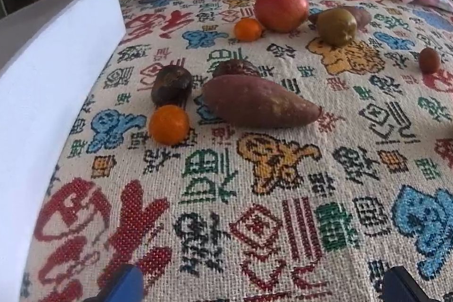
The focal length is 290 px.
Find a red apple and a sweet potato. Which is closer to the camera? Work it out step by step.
Red apple: pixel (281, 6), depth ≈ 29.8 cm
Sweet potato: pixel (257, 102), depth ≈ 20.7 cm
Comparison: 20.7 < 29.8
Closer to the camera: sweet potato
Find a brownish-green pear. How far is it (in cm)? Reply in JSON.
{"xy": [337, 26], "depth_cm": 29.3}
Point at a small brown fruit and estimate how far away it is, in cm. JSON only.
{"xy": [429, 60], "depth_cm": 28.0}
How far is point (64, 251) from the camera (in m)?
0.17
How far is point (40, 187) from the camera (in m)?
0.19
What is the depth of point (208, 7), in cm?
41.4
